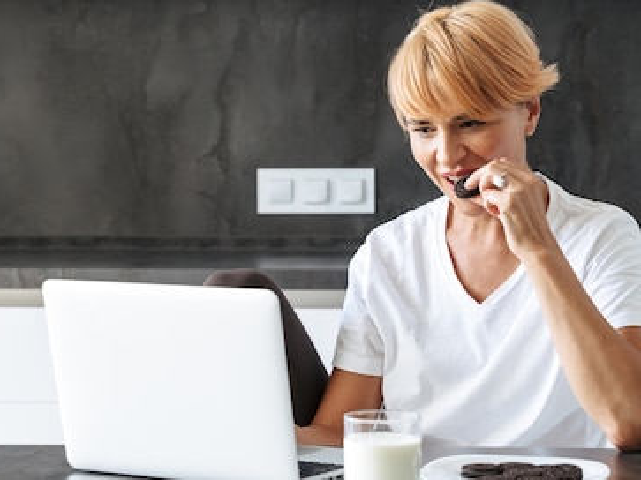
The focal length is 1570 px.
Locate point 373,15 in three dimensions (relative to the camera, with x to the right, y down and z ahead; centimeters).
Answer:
(12, -53, 368)

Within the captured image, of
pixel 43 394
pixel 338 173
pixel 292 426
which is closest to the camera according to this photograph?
pixel 292 426

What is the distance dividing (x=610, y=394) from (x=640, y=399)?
0.12 ft

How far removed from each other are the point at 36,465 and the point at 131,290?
27 cm

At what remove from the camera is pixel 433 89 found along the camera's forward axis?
2097 mm

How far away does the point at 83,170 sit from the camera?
374cm

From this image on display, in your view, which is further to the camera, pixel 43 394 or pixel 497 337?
pixel 43 394

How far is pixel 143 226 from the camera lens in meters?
3.73

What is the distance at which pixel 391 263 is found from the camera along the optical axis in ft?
7.39

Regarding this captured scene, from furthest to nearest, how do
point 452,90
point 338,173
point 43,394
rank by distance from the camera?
point 338,173, point 43,394, point 452,90

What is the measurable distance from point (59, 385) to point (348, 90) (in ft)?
6.70

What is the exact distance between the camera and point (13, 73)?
3746 mm

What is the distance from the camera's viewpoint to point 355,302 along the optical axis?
2233 mm

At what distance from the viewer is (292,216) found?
371cm

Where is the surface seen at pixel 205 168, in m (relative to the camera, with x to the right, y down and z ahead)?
(-0.27, -0.17, 3.71)

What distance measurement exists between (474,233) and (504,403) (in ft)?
0.85

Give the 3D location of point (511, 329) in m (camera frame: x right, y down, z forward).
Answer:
(0.26, 0.12, 2.13)

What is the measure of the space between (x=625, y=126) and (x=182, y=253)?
3.51 feet

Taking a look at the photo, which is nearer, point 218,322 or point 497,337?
point 218,322

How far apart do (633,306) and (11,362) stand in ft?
4.86

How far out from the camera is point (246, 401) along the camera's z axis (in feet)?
5.22

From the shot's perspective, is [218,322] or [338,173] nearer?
[218,322]

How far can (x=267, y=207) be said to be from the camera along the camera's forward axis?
3704 mm
